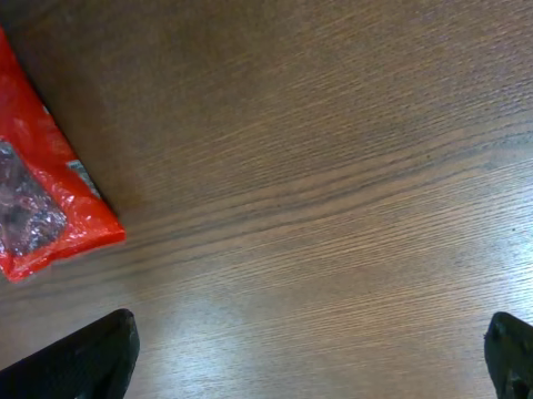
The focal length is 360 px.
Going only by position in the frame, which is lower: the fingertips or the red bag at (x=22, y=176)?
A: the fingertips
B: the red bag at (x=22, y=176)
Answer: A: the fingertips
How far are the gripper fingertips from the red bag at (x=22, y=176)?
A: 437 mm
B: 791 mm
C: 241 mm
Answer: C: 241 mm
